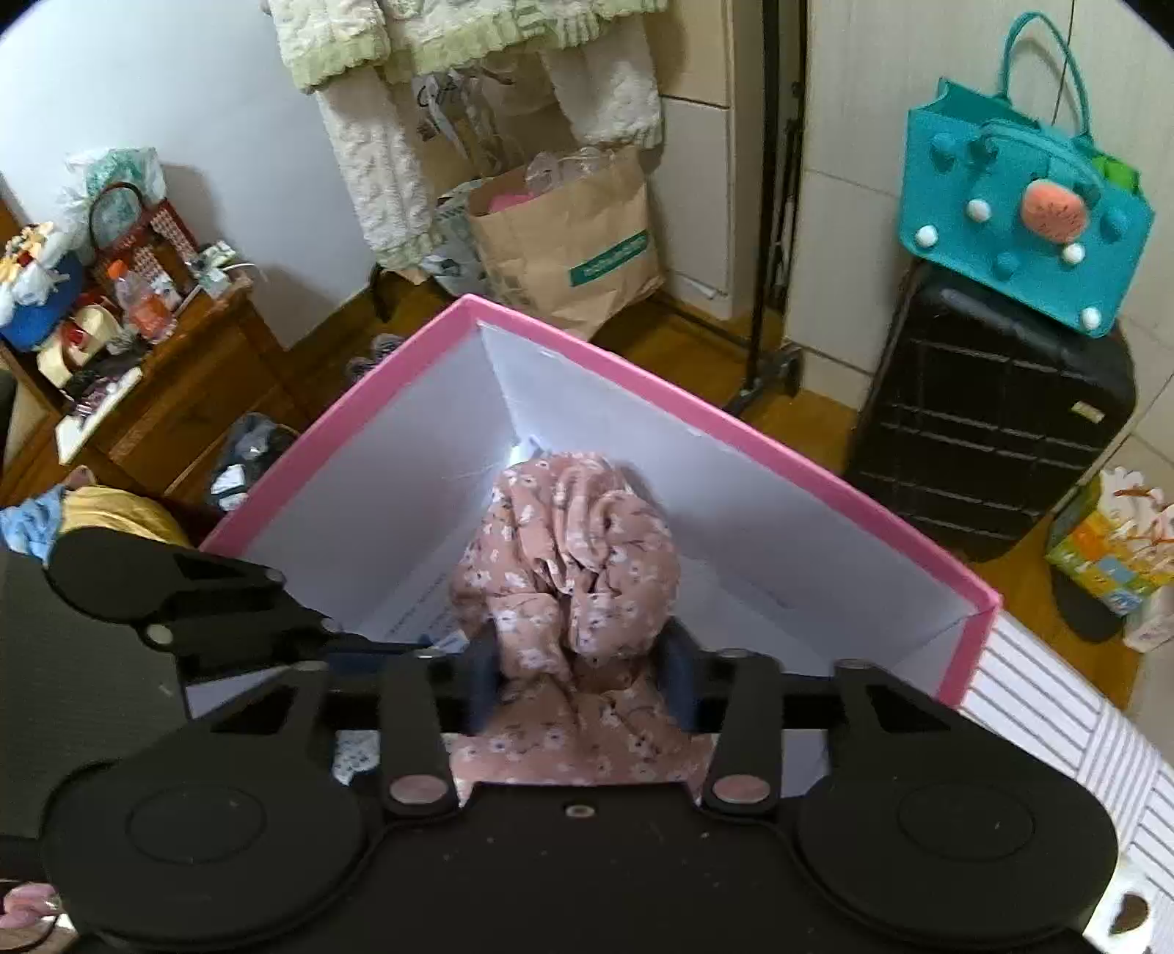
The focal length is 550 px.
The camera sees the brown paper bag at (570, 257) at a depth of 84.3 cm.
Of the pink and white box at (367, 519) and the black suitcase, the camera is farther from the black suitcase.
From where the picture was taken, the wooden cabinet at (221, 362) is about 76.7 cm away.
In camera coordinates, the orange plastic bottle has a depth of 63.8 cm.
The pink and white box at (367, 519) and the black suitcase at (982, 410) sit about 69.5 cm from each other.
